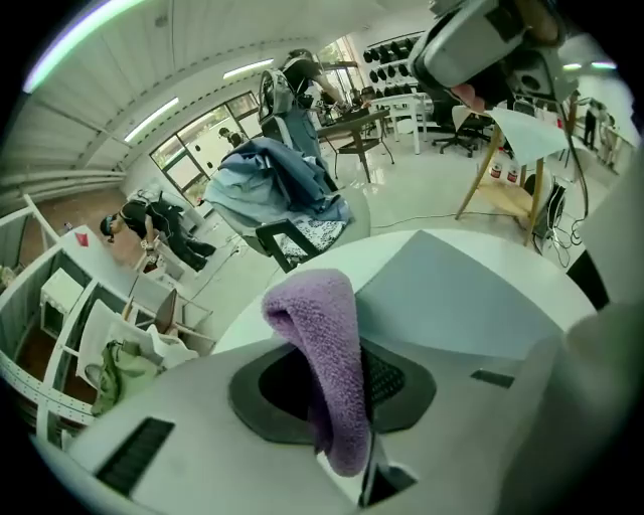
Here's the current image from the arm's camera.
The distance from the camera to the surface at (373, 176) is 1.594 metres.
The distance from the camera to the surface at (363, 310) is 0.115 metres.
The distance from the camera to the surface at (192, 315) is 1.269 metres.
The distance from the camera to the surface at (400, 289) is 0.114 metres.
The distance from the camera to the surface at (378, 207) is 1.231 metres.
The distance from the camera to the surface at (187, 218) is 3.225 metres.
